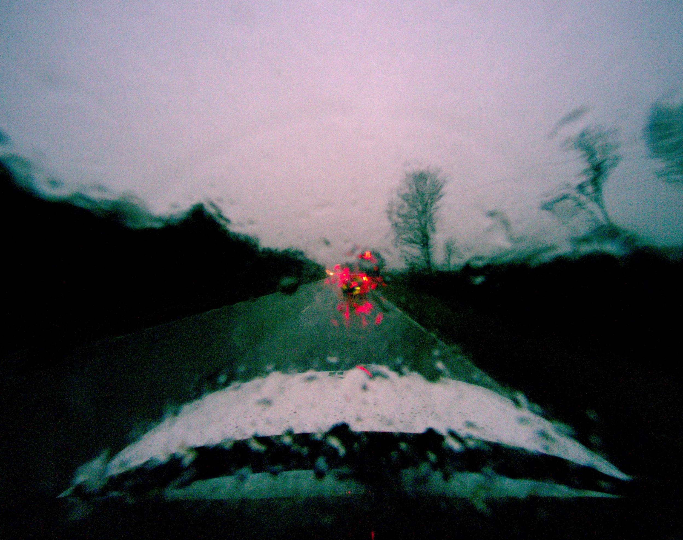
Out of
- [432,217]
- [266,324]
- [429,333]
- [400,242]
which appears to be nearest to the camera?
[429,333]

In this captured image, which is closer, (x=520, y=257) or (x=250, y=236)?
(x=520, y=257)

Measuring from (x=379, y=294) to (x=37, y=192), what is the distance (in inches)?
639

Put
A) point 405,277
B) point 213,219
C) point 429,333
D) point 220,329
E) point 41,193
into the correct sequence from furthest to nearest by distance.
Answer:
1. point 405,277
2. point 213,219
3. point 41,193
4. point 220,329
5. point 429,333

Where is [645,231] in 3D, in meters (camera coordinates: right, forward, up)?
(13.02, 11.11, 1.64)

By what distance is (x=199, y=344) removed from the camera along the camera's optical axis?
598 centimetres

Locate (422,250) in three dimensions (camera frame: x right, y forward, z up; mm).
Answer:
(10454, 33943, 2445)

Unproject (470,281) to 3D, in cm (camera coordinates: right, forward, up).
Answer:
(755, 1530, -65)

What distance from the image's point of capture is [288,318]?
9443 mm

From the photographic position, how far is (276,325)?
793 cm

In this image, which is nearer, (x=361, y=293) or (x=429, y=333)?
(x=429, y=333)

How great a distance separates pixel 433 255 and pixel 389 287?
1322 centimetres

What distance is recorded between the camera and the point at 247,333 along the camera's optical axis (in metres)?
6.96

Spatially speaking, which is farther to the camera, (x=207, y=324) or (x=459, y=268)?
(x=459, y=268)

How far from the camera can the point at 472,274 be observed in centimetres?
1546

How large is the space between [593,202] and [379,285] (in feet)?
79.8

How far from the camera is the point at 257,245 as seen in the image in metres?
32.1

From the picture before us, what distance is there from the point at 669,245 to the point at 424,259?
24.1 meters

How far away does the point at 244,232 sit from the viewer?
32162mm

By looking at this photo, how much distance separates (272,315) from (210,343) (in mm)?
3478

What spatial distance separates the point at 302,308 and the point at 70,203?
9710 mm

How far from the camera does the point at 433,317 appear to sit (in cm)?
875

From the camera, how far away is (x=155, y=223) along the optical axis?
50.1 feet
